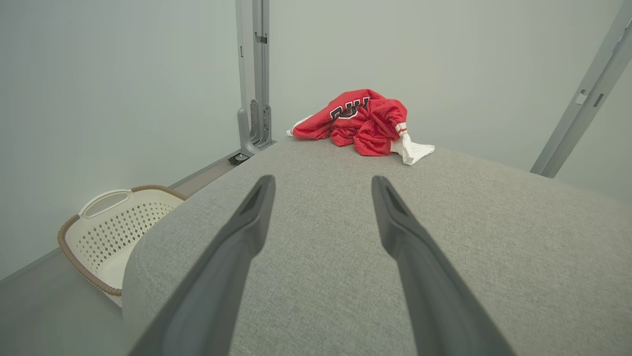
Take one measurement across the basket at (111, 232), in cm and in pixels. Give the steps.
Real size ≈ 24.2 cm
Opposite edges: (84, 277), (140, 186)
Size in pixels = √((140 - 84)² + (277 - 186)²) = 107 px
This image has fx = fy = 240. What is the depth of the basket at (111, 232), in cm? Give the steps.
Depth = focal length × real size / size in pixels = 240 × 24.2 / 107 = 54.3 cm
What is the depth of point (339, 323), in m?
0.201
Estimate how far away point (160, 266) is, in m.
0.246
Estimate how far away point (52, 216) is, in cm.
48.7
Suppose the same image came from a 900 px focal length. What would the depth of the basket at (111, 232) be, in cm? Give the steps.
Depth = focal length × real size / size in pixels = 900 × 24.2 / 107 = 203.6 cm
